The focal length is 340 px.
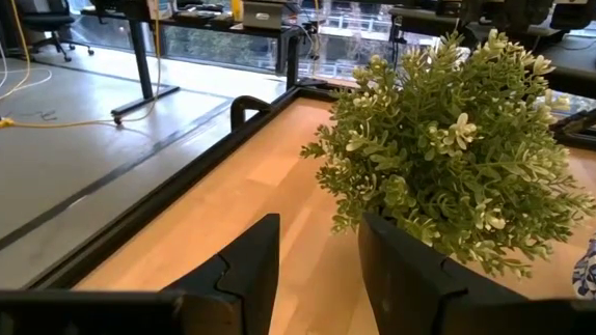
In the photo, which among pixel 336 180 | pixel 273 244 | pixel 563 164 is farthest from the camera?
pixel 336 180

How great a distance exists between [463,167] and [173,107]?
8.982ft

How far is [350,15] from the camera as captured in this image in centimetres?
290.7

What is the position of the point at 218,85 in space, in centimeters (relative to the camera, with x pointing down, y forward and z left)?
(-77.0, 314.4, 74.9)

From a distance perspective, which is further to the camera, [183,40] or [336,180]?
[183,40]

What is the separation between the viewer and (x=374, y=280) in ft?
0.294

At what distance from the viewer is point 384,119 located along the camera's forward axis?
0.221 metres

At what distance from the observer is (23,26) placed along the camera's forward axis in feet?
10.490

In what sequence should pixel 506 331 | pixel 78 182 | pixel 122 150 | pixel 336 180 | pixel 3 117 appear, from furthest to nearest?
pixel 3 117 > pixel 122 150 > pixel 78 182 > pixel 336 180 > pixel 506 331

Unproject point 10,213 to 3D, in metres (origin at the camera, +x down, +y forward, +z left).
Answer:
(0.213, 1.521, 1.341)

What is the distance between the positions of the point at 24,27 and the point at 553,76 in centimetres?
424.5

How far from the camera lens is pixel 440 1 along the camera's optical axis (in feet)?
3.260

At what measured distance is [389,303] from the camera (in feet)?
0.263

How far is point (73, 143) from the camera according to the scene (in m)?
2.093

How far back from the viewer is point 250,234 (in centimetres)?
8.5

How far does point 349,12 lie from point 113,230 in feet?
9.818

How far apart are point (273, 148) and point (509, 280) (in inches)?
13.22

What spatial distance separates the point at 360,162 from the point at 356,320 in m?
0.141

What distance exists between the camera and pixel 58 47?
351.0 centimetres

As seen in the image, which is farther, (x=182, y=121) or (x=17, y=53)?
(x=17, y=53)

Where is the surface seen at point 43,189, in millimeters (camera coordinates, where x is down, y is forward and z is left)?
(113, 1687, 1316)

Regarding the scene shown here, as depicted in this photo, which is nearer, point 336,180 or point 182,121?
point 336,180

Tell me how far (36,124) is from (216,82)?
1.495 metres
